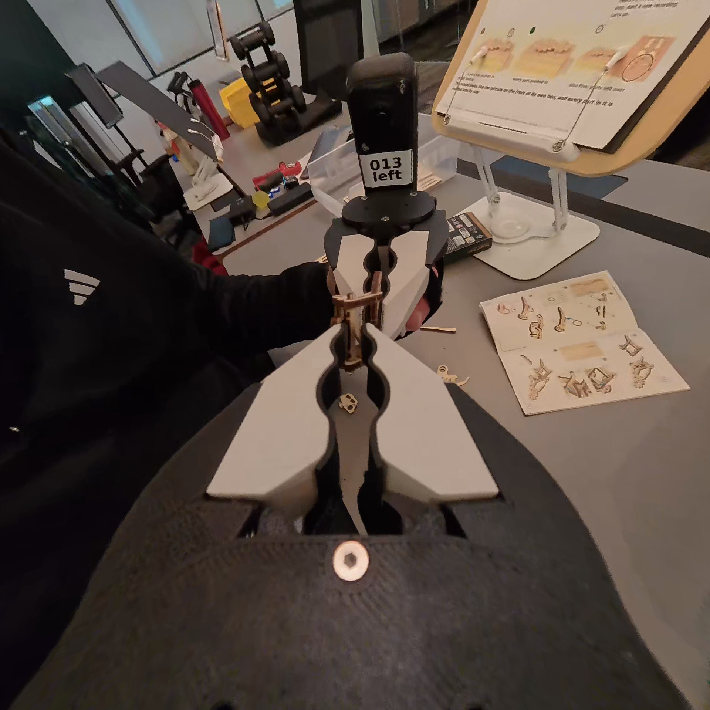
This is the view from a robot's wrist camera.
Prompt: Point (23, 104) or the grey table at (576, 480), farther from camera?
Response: Point (23, 104).

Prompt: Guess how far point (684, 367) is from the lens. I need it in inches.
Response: About 12.9 in.

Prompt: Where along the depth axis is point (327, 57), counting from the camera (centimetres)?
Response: About 147.0 cm.

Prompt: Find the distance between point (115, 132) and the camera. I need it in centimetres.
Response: About 354.9 cm.

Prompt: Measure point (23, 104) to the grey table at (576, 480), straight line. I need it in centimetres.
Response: About 409.6 cm.

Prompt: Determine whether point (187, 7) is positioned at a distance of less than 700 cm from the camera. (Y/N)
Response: Y.

